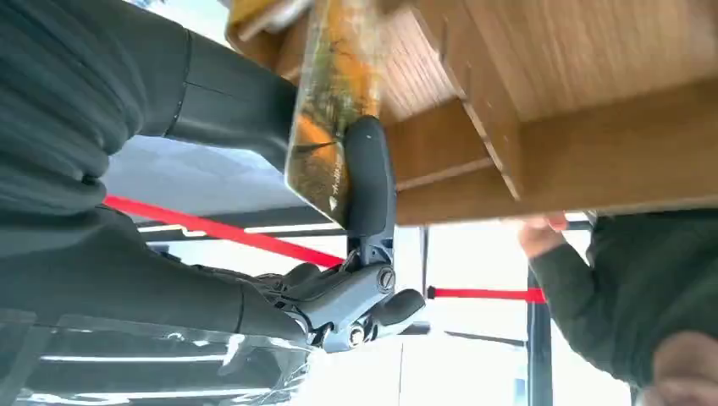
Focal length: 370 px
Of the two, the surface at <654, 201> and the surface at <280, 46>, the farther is the surface at <280, 46>.
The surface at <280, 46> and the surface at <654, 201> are 21 cm apart.
